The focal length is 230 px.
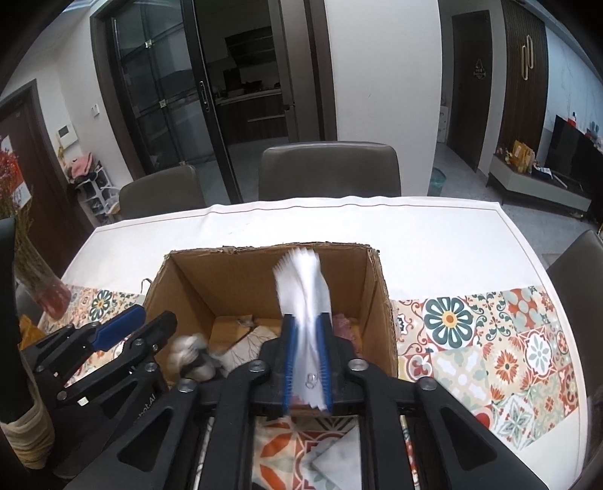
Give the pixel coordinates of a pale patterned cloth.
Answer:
(249, 347)

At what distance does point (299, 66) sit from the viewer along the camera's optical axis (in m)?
1.023

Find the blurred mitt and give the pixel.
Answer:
[192,356]

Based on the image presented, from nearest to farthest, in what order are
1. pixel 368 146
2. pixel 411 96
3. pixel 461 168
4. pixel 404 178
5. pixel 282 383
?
pixel 282 383 < pixel 368 146 < pixel 411 96 < pixel 404 178 < pixel 461 168

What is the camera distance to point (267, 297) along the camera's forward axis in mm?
296

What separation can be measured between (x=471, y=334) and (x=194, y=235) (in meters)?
0.613

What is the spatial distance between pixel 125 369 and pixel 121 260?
23.70 inches

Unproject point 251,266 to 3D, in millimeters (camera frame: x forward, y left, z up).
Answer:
(253, 59, -8)

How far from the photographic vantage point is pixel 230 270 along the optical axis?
259mm

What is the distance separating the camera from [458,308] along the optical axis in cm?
31.8

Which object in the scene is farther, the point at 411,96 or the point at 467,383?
the point at 411,96

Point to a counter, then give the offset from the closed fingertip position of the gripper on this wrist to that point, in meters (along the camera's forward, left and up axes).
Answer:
(433, 234), offset (0.311, -0.274, 0.091)

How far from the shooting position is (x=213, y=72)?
2.513 m

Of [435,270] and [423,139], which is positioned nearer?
[435,270]

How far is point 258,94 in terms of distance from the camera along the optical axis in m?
2.530

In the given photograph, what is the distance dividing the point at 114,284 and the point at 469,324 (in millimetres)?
764

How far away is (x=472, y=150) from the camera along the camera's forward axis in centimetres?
207.5

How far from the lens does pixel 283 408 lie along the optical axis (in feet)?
0.219

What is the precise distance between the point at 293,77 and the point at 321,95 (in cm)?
30.3

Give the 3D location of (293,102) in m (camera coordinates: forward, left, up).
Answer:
(1.247, 0.074, 1.009)
